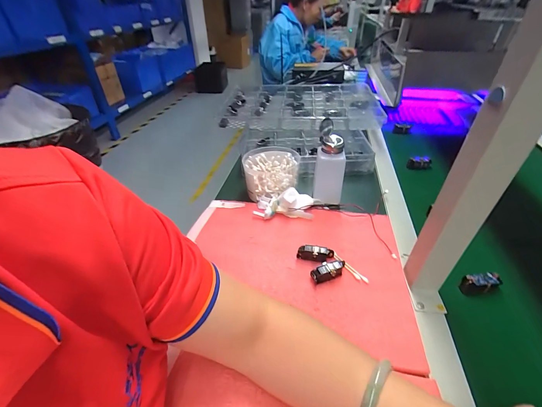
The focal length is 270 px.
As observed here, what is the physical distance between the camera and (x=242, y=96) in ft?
2.774

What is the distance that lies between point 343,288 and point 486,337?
20.49 inches

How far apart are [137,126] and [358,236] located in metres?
2.545

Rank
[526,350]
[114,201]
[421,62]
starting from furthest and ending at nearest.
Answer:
[421,62] > [526,350] > [114,201]

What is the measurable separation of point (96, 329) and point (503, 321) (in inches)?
31.96

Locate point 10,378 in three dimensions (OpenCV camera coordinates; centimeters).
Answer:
(-13.3, 9.0, 13.6)

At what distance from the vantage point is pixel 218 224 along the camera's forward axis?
1.566ft

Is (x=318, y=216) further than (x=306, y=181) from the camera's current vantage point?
No

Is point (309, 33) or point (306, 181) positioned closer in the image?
point (306, 181)

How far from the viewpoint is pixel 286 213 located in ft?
1.619

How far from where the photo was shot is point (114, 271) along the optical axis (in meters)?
0.174

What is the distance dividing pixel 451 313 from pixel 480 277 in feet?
1.303

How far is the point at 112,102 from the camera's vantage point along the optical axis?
2.085 metres

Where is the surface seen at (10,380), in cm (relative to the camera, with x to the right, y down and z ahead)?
(-13.3, 9.1, 13.6)

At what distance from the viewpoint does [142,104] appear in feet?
7.966

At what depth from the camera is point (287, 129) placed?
72.1cm

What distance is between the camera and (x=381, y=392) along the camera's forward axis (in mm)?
230

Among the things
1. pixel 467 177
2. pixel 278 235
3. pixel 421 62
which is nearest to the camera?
pixel 467 177

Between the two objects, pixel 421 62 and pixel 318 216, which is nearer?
pixel 318 216

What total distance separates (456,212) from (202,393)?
33.7 centimetres

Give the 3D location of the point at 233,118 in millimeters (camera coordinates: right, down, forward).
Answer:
(-103, -234, 727)

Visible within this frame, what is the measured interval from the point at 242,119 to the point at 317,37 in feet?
3.416

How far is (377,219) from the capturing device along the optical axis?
485mm
